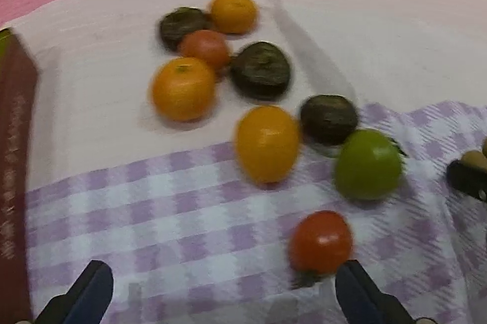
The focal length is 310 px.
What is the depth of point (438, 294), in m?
0.133
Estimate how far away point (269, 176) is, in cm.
15.3
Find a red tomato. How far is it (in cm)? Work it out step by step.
Location: (319, 246)
Edges: (317, 274), (325, 210)
Span in pixels = sqrt((325 - 317)**2 + (274 - 210)**2) = 64 px
True span ~ 2.9 cm
Depth = focal length * true span / span in pixels = 310 * 2.9 / 64 = 14.0 cm
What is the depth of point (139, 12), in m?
0.244
